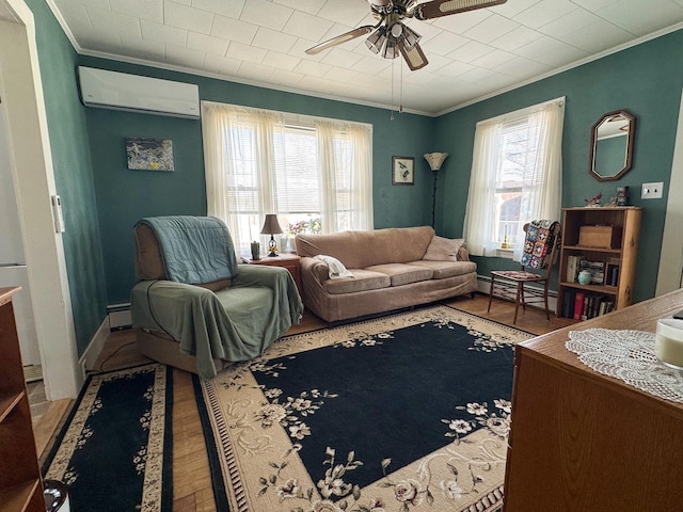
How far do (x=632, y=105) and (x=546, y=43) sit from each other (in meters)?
0.96

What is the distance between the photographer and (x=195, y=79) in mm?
3271

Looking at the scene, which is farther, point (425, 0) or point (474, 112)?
point (474, 112)

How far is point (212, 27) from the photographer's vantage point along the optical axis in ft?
8.06

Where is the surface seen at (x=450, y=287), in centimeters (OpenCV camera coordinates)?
(132, 38, 382)

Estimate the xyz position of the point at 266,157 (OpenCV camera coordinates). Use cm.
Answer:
(-87, -114, 365)

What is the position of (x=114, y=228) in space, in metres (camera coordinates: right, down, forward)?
(-2.24, -0.27, 3.12)

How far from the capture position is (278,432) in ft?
5.34

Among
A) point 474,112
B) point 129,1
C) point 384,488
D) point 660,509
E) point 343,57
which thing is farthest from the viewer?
point 474,112

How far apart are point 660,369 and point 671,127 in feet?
10.2

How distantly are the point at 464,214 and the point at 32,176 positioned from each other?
4.41 metres

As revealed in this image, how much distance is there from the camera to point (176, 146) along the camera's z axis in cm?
326

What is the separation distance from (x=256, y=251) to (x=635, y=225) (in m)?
3.55

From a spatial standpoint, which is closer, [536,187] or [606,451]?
[606,451]

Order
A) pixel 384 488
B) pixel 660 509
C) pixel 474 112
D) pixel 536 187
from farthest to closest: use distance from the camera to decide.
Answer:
pixel 474 112
pixel 536 187
pixel 384 488
pixel 660 509

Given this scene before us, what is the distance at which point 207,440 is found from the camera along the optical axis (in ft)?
5.18

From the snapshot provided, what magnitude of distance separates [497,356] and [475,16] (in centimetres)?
256

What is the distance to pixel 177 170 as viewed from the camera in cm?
329

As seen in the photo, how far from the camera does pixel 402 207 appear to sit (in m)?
4.73

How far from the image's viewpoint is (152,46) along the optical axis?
109 inches

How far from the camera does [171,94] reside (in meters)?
3.06

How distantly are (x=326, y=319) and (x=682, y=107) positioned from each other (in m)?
3.45

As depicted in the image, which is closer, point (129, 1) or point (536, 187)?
point (129, 1)
